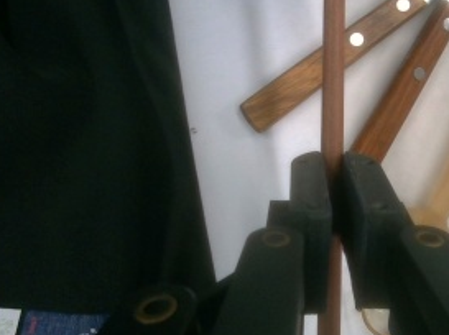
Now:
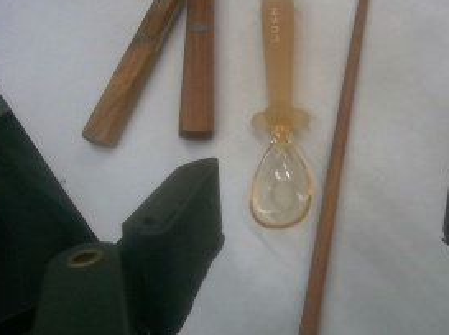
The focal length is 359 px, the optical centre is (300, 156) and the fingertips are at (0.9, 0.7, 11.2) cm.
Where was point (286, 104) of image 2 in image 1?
[443, 217]
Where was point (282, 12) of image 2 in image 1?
out of view
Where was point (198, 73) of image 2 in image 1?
[388, 126]
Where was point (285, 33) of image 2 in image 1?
out of view
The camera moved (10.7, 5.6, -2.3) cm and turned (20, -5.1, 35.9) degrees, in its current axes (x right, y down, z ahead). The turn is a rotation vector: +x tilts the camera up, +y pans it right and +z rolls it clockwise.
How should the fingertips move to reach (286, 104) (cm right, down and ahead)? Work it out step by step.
Match in image 1: (443, 217)
Lens distortion: small
Corrected for the turn = (443, 217) rotated by (-20, 5.1, -35.9) degrees = (544, 231)
Disparity in x = 544 − 286 = 258 px
Pixels from centre = 544 − 300 = 244 px
Depth = (focal length × move right − pixels from centre × move ahead) / disparity = (359 × 10.7 − 244 × (-2.3)) / 258 = (3841.3 − (-561.2)) / 258 = 4402.5 / 258 = 17.1 cm
Right of the camera = (x − centre x) × depth / focal length = (286 − 300) × 17.1 / 359 = -0.7 cm
Down from the camera = (y − centre y) × depth / focal length = (104 − 156) × 17.1 / 359 = -2.5 cm
Offset = (right, down, depth) − fingertips = (-0.7, -2.5, 17.1) − (0.9, 0.7, 11.2) = (-1.6, -3.2, 5.9) cm
Would the fingertips close on that exact spot? no
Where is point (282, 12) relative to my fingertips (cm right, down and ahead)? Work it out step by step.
Match in image 1: out of view, so can't triangulate
Estimated depth ≈ 18.0 cm
Right of the camera = (x − centre x) × depth / focal length = (282 − 300) × 18.0 / 359 = -0.9 cm
Down from the camera = (y − centre y) × depth / focal length = (12 − 156) × 18.0 / 359 = -7.2 cm
Offset = (right, down, depth) − fingertips = (-0.9, -7.2, 18.0) − (0.9, 0.7, 11.2) = (-1.8, -7.9, 6.8) cm
Would the fingertips close on that exact spot? no
